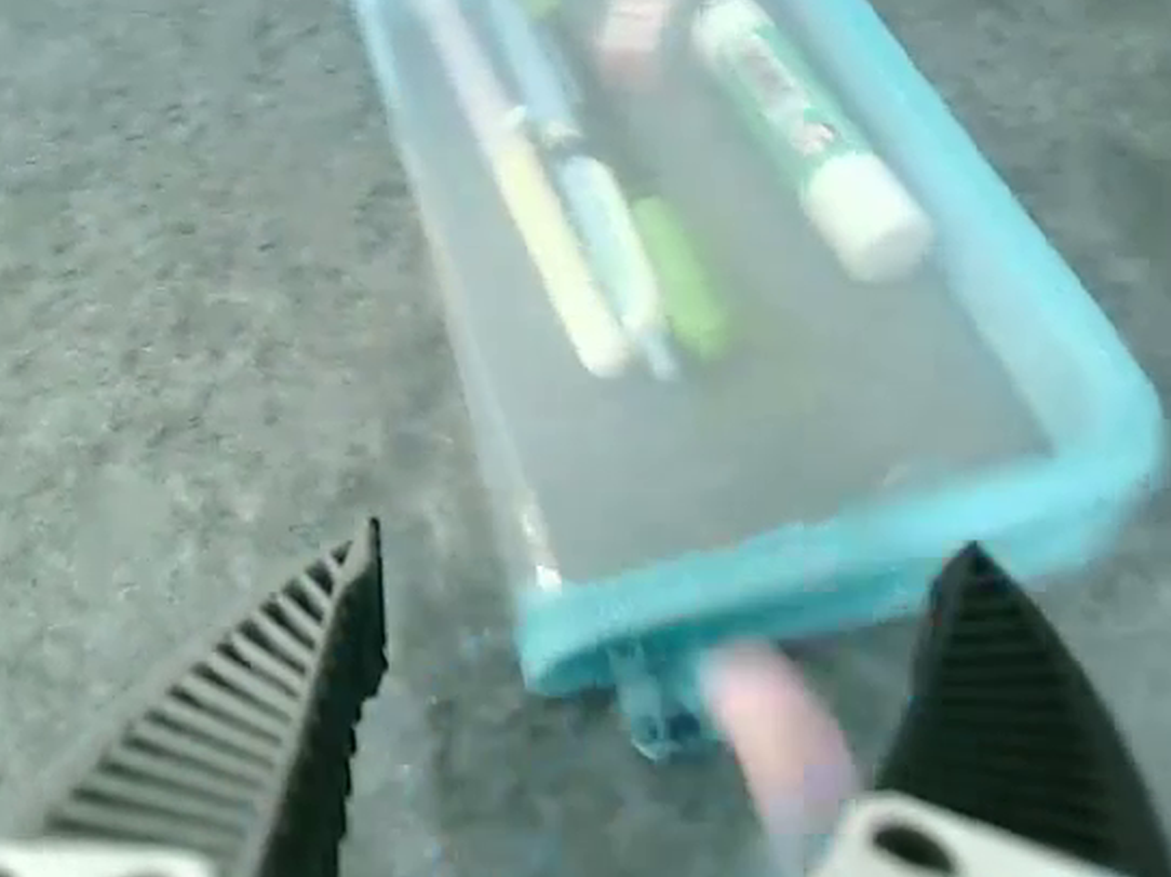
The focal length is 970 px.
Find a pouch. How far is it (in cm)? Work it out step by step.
Pixel: (774, 428)
Opposite edges: (456, 358), (1023, 211)
Span in the image = sqrt((1023 - 456)^2 + (358 - 211)^2) = 586 px
True span: about 11.7 cm
Depth = focal length * true span / span in the image = 970 * 11.7 / 586 = 19.4 cm
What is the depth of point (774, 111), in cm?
22.3
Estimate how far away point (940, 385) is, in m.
0.191
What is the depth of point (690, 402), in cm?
19.7
